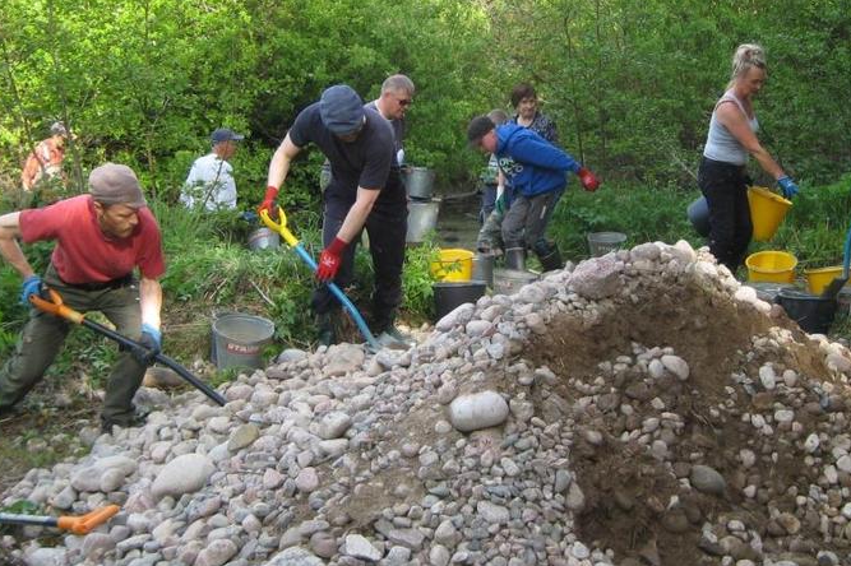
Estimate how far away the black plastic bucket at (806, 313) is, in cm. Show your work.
Edges: (775, 301), (836, 314)
True size ≈ 36.6 cm
Size in the image = √((836 − 775)² + (314 − 301)²) = 62 px
Focal length ≈ 1020 px
Depth = focal length × true size / size in the image = 1020 × 36.6 / 62 = 602.1 cm
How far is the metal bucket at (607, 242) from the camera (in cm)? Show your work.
Edges: (587, 244), (627, 240)
True size ≈ 32.8 cm
Size in the image = √((627 − 587)² + (244 − 240)²) = 40 px
Depth = focal length × true size / size in the image = 1020 × 32.8 / 40 = 836.4 cm
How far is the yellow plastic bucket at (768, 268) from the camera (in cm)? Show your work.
Edges: (745, 264), (797, 266)
True size ≈ 32.9 cm
Size in the image = √((797 − 745)² + (266 − 264)²) = 52 px
Depth = focal length × true size / size in the image = 1020 × 32.9 / 52 = 645.3 cm
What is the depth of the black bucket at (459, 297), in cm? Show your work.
Edges: (432, 292), (486, 292)
True size ≈ 35.4 cm
Size in the image = 486 − 432 = 54 px
Depth = focal length × true size / size in the image = 1020 × 35.4 / 54 = 668.7 cm
